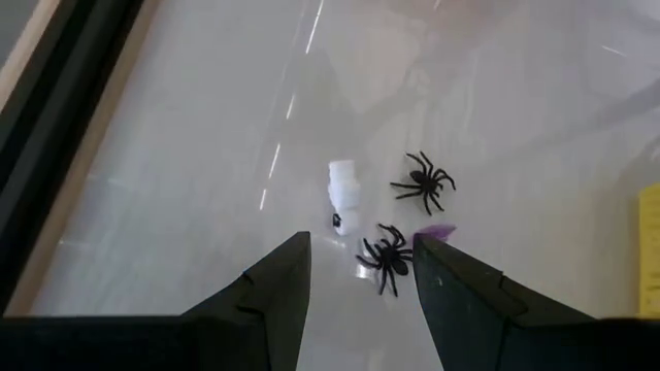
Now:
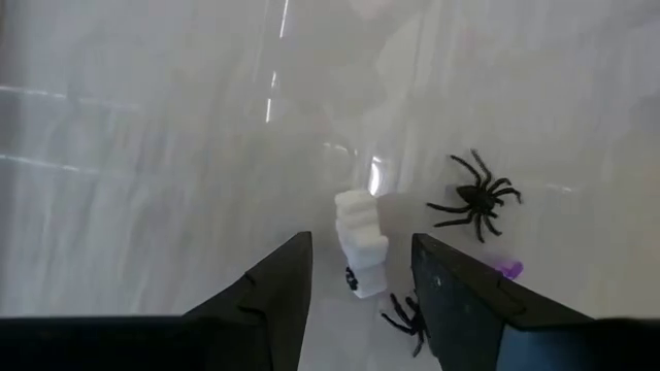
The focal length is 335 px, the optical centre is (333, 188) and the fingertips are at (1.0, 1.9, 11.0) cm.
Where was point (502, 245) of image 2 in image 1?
[443, 215]
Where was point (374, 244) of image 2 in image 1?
[352, 190]
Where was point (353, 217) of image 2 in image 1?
[339, 173]
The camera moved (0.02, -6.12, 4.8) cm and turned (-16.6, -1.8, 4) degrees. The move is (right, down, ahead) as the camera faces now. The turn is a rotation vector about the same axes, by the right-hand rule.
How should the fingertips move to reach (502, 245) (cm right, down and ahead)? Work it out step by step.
In image 1: (443, 215)
Lens distortion: small
Corrected for the turn = (443, 215) rotated by (16.6, 1.8, -4) degrees = (456, 108)
Parallax in y = 108 - 245 = -137 px
Pixels from centre = 108 - 188 = -80 px
Depth = (focal length * move down - pixels from centre * move ahead) / parallax = (335 * (-6.12) - (-80) * 4.8) / (-137) = (-2050.2 - (-384)) / (-137) = -1666.2 / (-137) = 12.2 cm
Right of the camera = (x - centre x) * depth / focal length = (502 - 333) * 12.2 / 335 = 6.2 cm
Down from the camera = (y - centre y) * depth / focal length = (245 - 188) * 12.2 / 335 = 2.1 cm
Offset = (right, down, depth) - fingertips = (6.2, 2.1, 12.2) - (1.0, 1.9, 11.0) = (5.2, 0.2, 1.2) cm
If I closed now, would that point be between the fingertips? no
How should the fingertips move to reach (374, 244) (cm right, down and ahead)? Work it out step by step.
In image 1: (352, 190)
Lens distortion: small
Corrected for the turn = (352, 190) rotated by (16.6, 1.8, -4) degrees = (360, 88)
Parallax in y = 88 - 244 = -156 px
Pixels from centre = 88 - 188 = -100 px
Depth = (focal length * move down - pixels from centre * move ahead) / parallax = (335 * (-6.12) - (-100) * 4.8) / (-156) = (-2050.2 - (-480)) / (-156) = -1570.2 / (-156) = 10.1 cm
Right of the camera = (x - centre x) * depth / focal length = (374 - 333) * 10.1 / 335 = 1.2 cm
Down from the camera = (y - centre y) * depth / focal length = (244 - 188) * 10.1 / 335 = 1.7 cm
Offset = (right, down, depth) - fingertips = (1.2, 1.7, 10.1) - (1.0, 1.9, 11.0) = (0.2, -0.2, -0.9) cm
If I closed now, would that point be between the fingertips? yes
